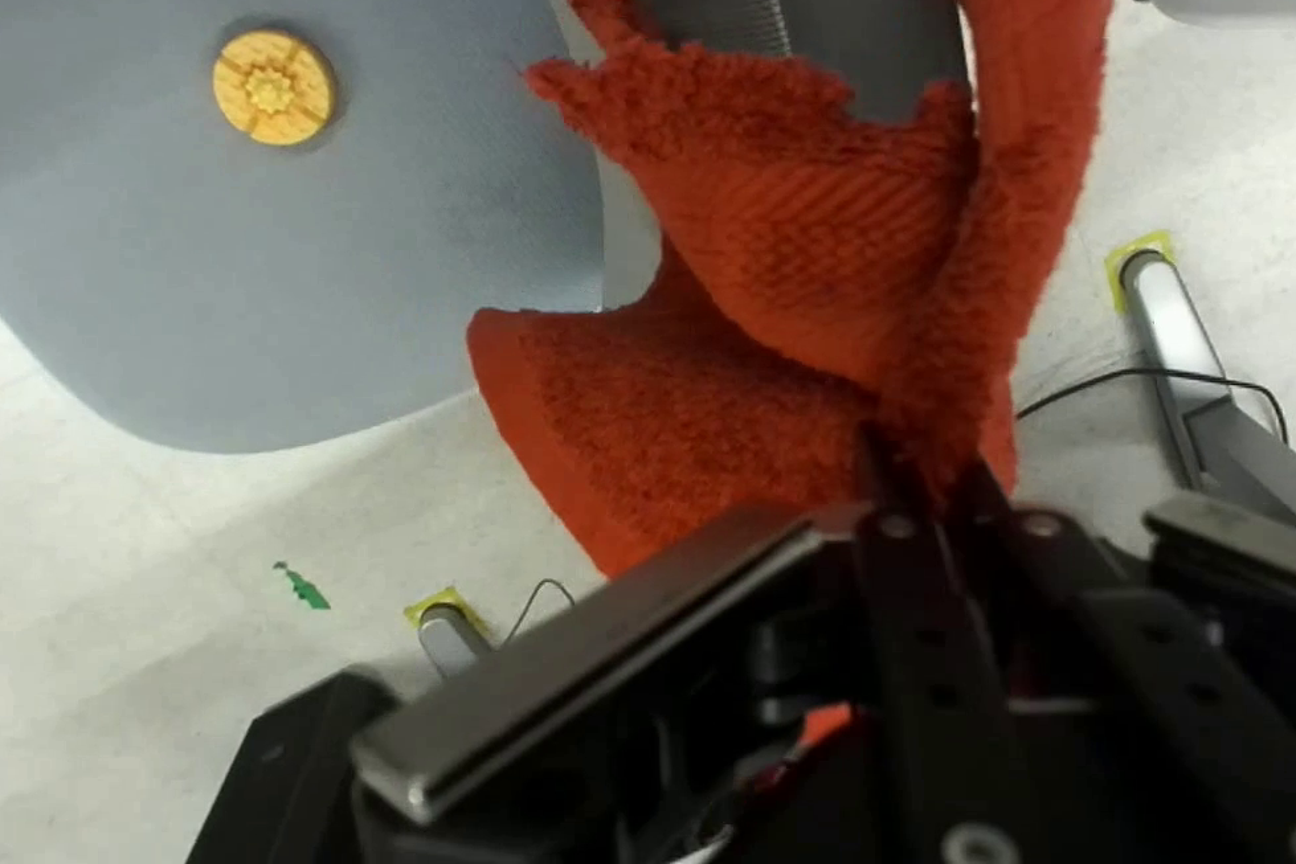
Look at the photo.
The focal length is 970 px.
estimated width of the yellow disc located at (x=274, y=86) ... 7.6 cm
